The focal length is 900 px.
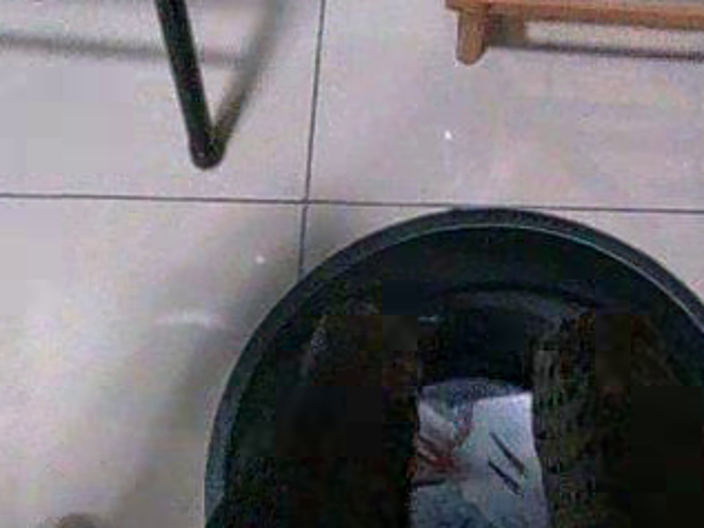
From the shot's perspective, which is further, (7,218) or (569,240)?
(7,218)

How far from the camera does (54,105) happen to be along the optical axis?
2.471 ft

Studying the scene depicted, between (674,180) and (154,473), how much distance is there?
447 mm

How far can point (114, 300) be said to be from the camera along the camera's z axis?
694 mm

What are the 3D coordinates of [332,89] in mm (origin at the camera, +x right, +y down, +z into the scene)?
(-15, -141, 728)

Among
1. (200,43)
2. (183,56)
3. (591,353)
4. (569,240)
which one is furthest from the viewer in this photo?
(200,43)

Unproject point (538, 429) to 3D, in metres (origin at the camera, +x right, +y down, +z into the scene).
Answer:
(0.020, 0.018, 0.095)

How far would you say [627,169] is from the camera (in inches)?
26.92

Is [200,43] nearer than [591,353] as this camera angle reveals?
No

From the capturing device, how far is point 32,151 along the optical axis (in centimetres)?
74.1

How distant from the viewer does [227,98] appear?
2.411ft

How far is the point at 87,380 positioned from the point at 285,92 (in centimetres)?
27.2

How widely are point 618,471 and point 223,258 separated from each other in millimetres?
635

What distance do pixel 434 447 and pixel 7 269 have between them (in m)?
0.360

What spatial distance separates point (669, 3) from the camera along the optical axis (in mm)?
696

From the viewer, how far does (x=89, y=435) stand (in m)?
0.664

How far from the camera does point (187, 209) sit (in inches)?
27.96

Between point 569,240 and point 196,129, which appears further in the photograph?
point 196,129

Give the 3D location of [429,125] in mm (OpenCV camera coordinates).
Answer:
(62, -110, 711)

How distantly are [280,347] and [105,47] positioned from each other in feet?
1.422

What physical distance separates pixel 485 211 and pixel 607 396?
13.81 inches

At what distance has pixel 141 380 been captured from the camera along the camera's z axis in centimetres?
67.2

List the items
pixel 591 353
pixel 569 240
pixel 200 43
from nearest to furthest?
pixel 591 353, pixel 569 240, pixel 200 43
